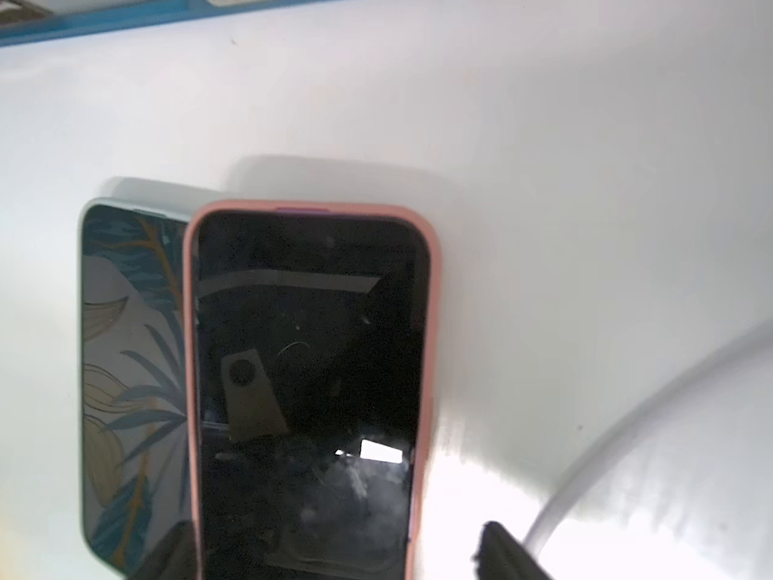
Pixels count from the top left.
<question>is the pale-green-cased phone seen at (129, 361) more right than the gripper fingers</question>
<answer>No.</answer>
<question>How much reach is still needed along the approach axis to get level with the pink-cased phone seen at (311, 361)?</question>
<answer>About 3.7 cm.</answer>
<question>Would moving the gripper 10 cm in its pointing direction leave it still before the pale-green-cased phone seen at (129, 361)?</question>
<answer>No.</answer>
